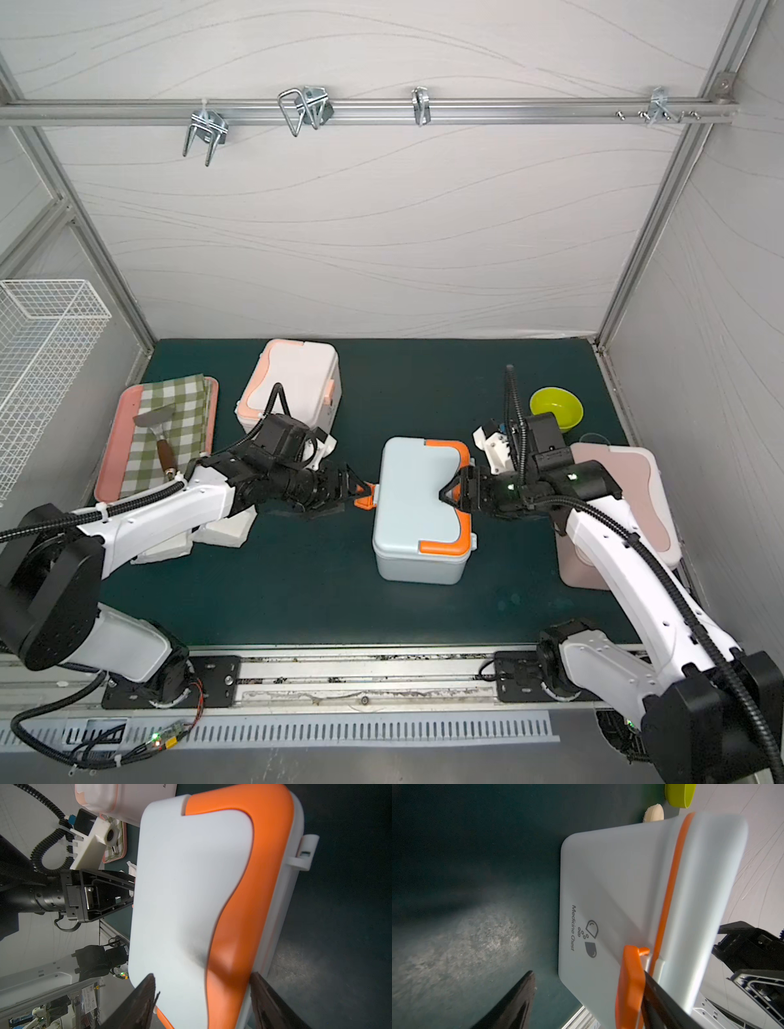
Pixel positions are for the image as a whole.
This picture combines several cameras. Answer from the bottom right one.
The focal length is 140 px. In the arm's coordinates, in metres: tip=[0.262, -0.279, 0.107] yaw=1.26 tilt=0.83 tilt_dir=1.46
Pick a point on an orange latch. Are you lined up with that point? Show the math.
Orange latch: pixel (629, 987)
Going straight down, the gripper lands at: (586, 980)
Error right in the image ≈ 0.006 m
Error up in the image ≈ 0.010 m (measured parallel to the ground, though from here the point appears below the landing spot)
Image right, in the arm's axes = (cos(yaw), sin(yaw)) = (cos(1.26), sin(1.26)) = (0.306, 0.952)
Image up, in the arm's axes = (-sin(yaw), cos(yaw)) = (-0.952, 0.306)
Move = error right × image right + error up × image up = 0.006 × (0.306, 0.952) + 0.010 × (-0.952, 0.306) = (-0.008, 0.009) m
Target = tip + move = (0.262, -0.279) + (-0.008, 0.009) = (0.254, -0.270) m
Length of the move = √((-0.008)² + 0.009²) = 0.012 m
Lined up (within 0.02 m)? 0.012 < 0.02, so yes
